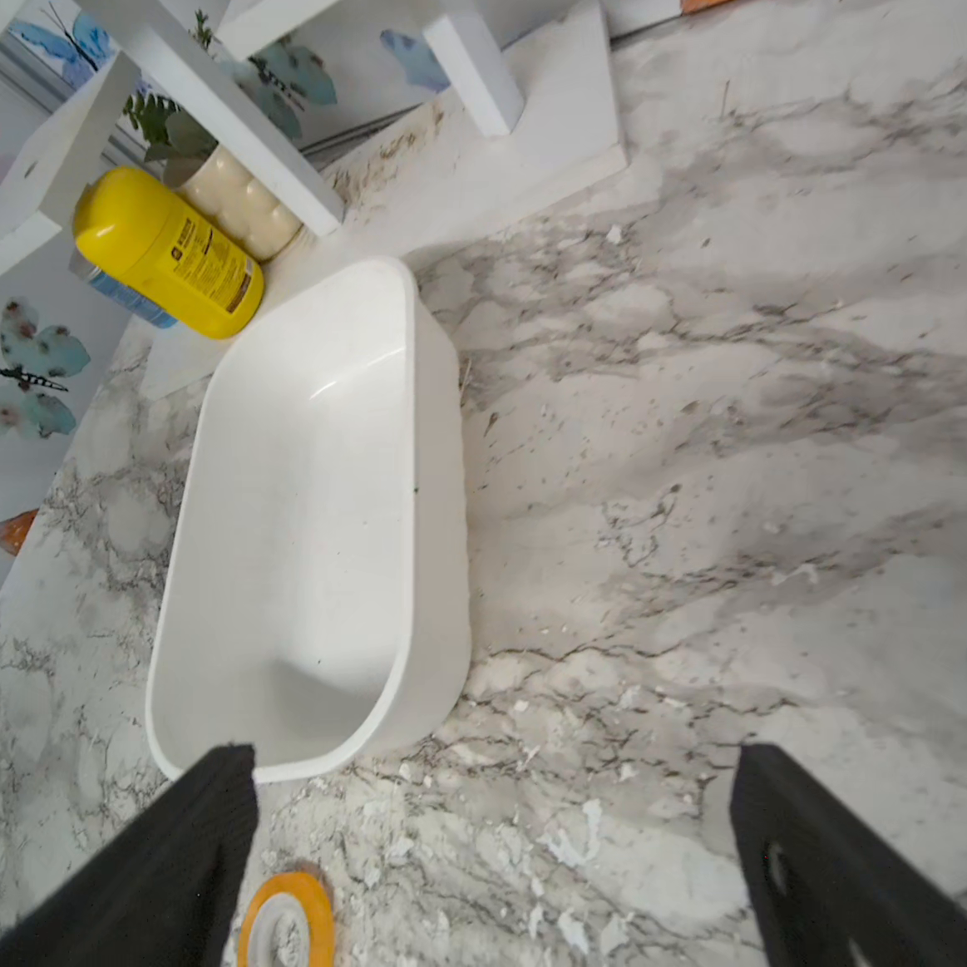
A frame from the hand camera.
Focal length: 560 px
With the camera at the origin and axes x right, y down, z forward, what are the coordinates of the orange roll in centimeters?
(-9.5, 18.9, 26.8)
